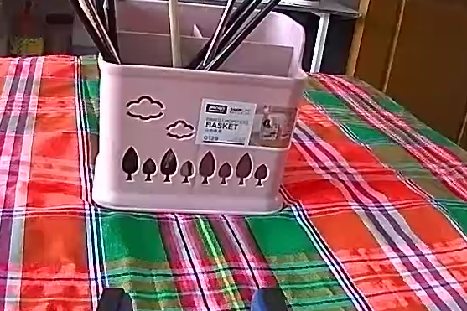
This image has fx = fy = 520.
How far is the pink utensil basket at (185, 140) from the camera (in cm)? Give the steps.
True size ≈ 13.9 cm
Edge pixels: (99, 102), (295, 119)
Apparent size = √((295 - 99)² + (119 - 102)²) = 197 px
Depth = focal length · true size / apparent size = 520 · 13.9 / 197 = 36.7 cm
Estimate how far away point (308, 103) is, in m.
0.652
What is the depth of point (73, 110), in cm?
53.2
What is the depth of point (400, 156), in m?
0.531
